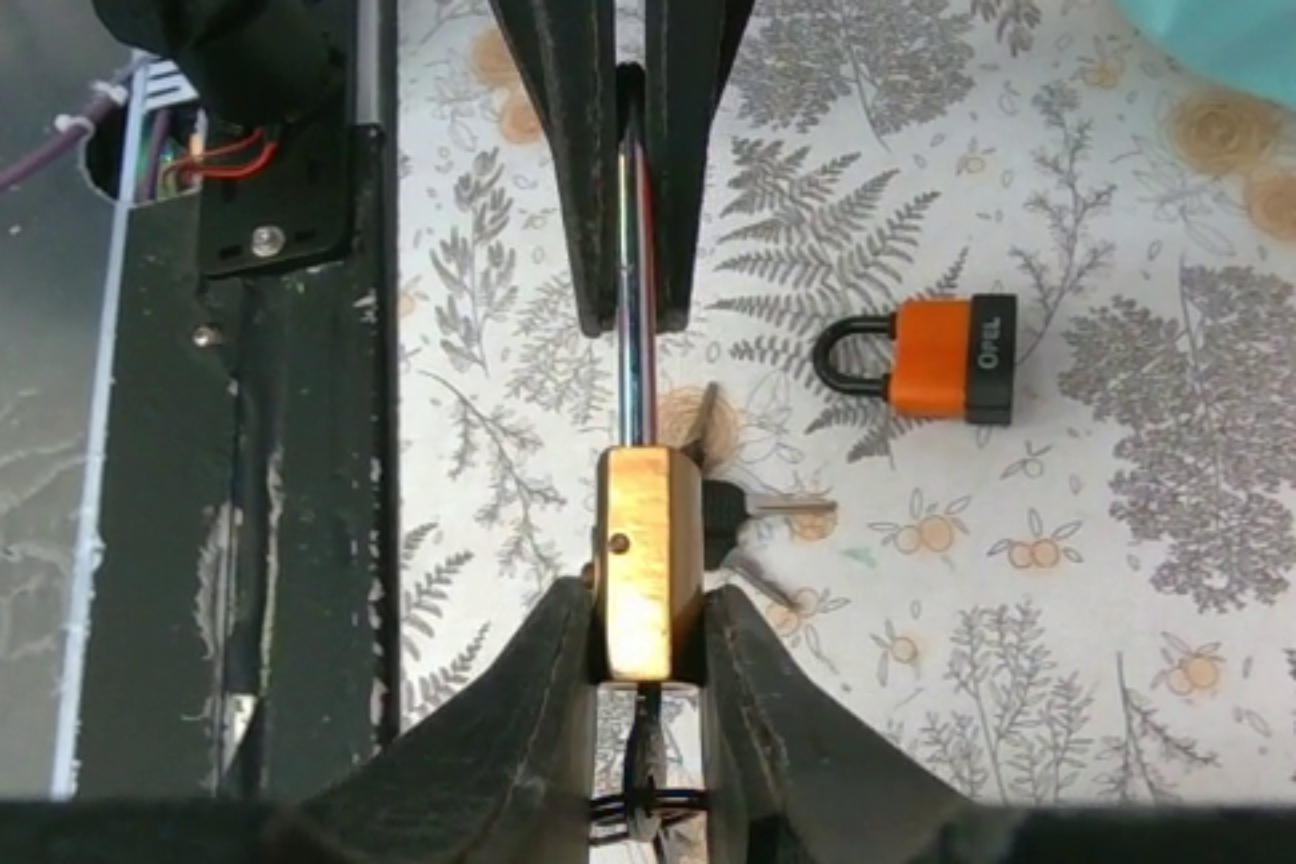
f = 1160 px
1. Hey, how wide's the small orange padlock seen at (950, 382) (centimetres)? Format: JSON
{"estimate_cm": 4}
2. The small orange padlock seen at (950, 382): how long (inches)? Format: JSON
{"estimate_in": 3}
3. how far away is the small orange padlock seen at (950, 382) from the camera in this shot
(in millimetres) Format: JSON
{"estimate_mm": 402}
